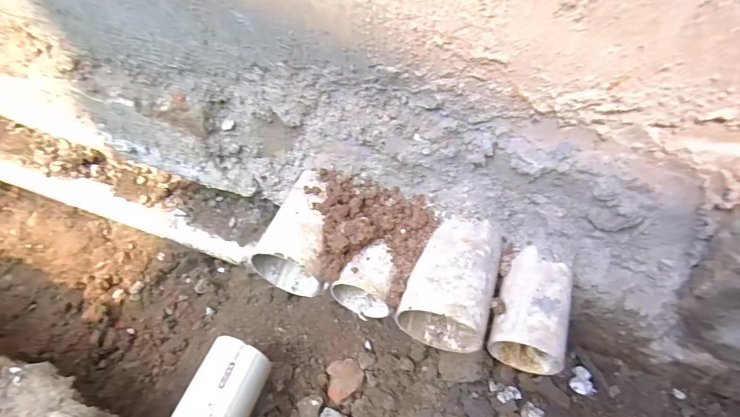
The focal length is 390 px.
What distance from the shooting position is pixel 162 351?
2.851 ft

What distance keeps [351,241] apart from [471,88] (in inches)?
9.79

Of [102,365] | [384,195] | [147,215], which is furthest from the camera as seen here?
[147,215]

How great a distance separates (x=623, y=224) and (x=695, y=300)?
132 mm

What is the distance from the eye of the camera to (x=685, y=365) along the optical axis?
0.599 m

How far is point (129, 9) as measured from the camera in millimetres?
589

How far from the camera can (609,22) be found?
14.93 inches

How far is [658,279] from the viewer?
547 mm

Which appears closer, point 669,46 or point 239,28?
point 669,46

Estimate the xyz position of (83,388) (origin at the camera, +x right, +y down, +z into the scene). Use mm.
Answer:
(-601, 378, 824)

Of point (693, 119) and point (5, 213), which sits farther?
point (5, 213)

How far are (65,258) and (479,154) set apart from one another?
119.1 cm

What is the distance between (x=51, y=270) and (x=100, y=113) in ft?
1.982

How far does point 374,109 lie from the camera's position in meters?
0.563

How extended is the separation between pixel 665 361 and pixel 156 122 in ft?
3.093

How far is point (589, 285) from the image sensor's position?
1.871ft

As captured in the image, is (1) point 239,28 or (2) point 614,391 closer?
(1) point 239,28

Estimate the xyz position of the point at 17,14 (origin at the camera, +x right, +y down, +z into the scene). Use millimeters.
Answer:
(-623, -342, 703)

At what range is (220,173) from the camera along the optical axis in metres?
0.739

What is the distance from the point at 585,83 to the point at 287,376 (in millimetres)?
723

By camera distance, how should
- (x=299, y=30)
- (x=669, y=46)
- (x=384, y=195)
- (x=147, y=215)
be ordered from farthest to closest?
(x=147, y=215)
(x=384, y=195)
(x=299, y=30)
(x=669, y=46)

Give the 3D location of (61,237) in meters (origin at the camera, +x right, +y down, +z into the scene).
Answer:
(-0.914, 0.087, 1.168)

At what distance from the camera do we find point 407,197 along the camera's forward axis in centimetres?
59.8
